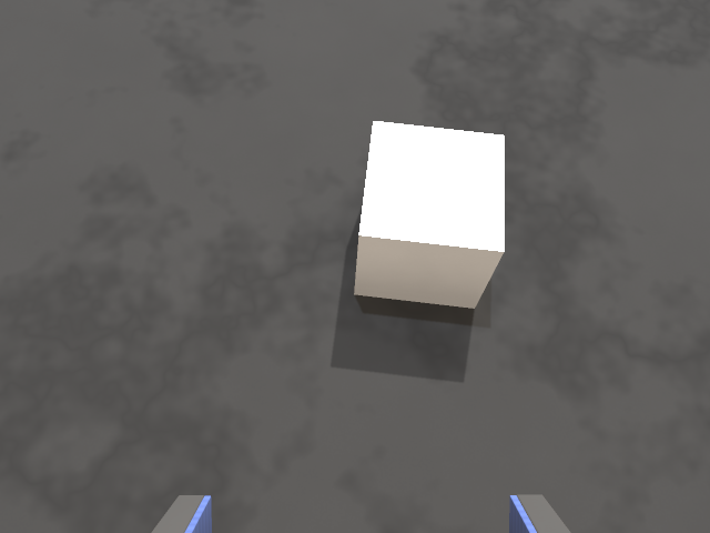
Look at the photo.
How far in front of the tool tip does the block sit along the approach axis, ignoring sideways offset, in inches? approx. 3.6 in
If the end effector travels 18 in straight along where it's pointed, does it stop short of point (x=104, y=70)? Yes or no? no
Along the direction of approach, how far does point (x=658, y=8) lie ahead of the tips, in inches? approx. 8.8 in
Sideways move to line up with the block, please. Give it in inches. 1.0 in right
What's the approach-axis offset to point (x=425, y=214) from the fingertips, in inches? approx. 3.6 in
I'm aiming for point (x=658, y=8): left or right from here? right
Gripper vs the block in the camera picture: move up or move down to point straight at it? up
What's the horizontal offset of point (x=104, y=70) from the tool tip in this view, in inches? 4.9 in left
